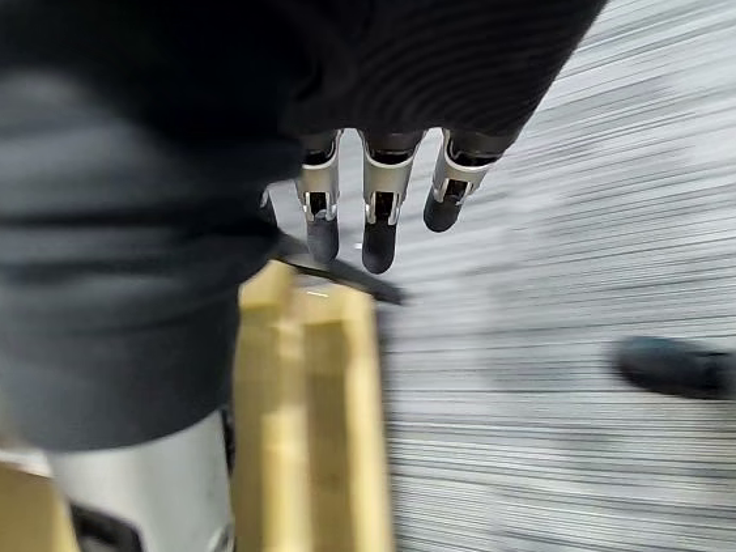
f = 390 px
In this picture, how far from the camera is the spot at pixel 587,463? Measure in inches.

Approximately 20.1 inches.

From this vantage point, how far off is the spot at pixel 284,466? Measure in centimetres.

The depth is 39.3 centimetres.

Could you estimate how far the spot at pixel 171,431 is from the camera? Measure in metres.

Estimated at 0.056 metres.

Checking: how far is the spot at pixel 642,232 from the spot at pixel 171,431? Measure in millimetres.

Just about 615 millimetres.

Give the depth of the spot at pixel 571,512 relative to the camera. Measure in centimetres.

About 50.9 centimetres.

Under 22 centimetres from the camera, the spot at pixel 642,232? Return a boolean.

false

